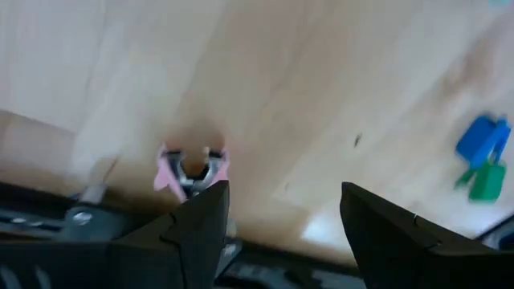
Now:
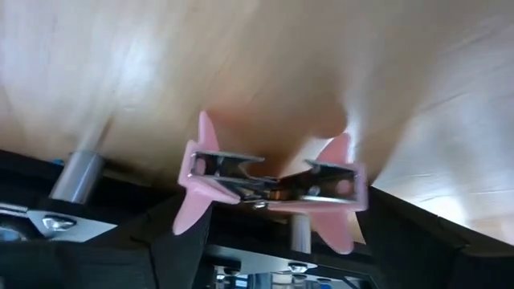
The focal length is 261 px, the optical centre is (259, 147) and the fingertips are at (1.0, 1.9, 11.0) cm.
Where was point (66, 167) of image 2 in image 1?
[83, 194]
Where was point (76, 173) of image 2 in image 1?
[93, 195]
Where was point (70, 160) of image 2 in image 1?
[86, 191]
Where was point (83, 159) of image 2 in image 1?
[96, 188]
